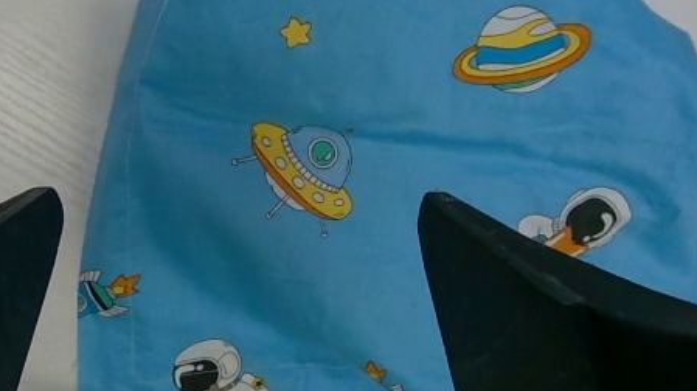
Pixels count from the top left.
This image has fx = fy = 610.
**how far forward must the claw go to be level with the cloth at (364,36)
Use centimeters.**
Estimated 11.6 centimeters.

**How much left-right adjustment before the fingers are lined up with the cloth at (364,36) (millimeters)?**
About 48 millimeters right, I think.

